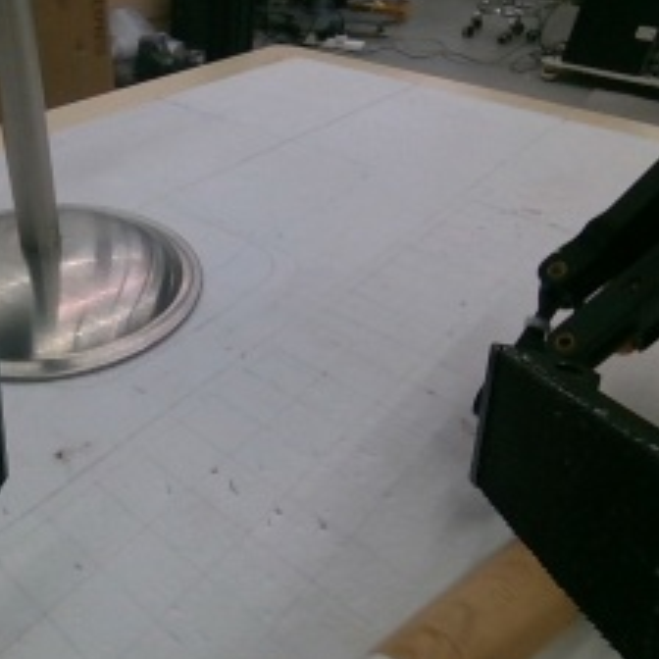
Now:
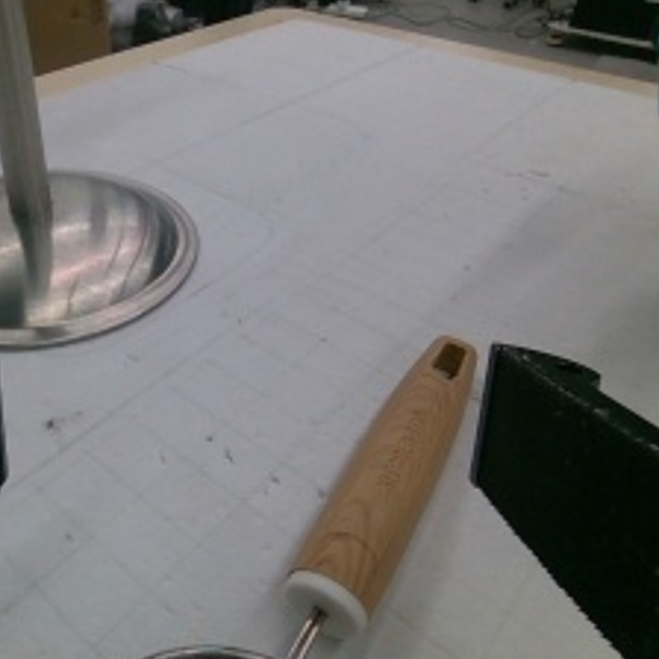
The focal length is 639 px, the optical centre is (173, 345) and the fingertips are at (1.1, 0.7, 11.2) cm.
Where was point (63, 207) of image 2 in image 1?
[71, 242]
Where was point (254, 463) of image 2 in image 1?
[258, 494]
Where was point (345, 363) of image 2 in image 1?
[346, 396]
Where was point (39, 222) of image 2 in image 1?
[48, 256]
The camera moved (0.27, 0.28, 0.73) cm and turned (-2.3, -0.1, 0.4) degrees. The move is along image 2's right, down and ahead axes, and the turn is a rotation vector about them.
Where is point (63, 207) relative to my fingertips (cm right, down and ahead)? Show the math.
Same point in image 1: (71, 242)
Lens distortion: small
With the camera's turn undone = (71, 242) rotated by (2.3, 0.1, -0.4) degrees = (71, 216)
Parallax in y = 216 - 207 = 9 px, too small to triangulate
Depth ≈ 31.0 cm
Right of the camera = (x - centre x) × depth / focal length = (63 - 173) × 31.0 / 639 = -5.3 cm
Down from the camera = (y - centre y) × depth / focal length = (207 - 345) × 31.0 / 639 = -6.7 cm
From the fingertips = (right, down, depth) - fingertips = (-5.3, -6.7, 31.0) - (1.1, 0.7, 11.2) = (-6.4, -7.4, 19.8) cm
Is that point where the fingertips would close? no
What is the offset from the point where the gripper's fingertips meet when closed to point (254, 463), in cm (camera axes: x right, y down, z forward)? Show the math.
Same point in image 1: (258, 494)
Lens distortion: small
With the camera's turn undone = (258, 494) rotated by (2.3, 0.1, -0.4) degrees = (259, 467)
Parallax in x = 259 - 254 = 5 px, too small to triangulate
Depth ≈ 19.8 cm
Right of the camera = (x - centre x) × depth / focal length = (254 - 173) × 19.8 / 639 = 2.5 cm
Down from the camera = (y - centre y) × depth / focal length = (463 - 345) × 19.8 / 639 = 3.7 cm
From the fingertips = (right, down, depth) - fingertips = (2.5, 3.7, 19.8) - (1.1, 0.7, 11.2) = (1.4, 3.0, 8.6) cm
Is that point where the fingertips would close? no
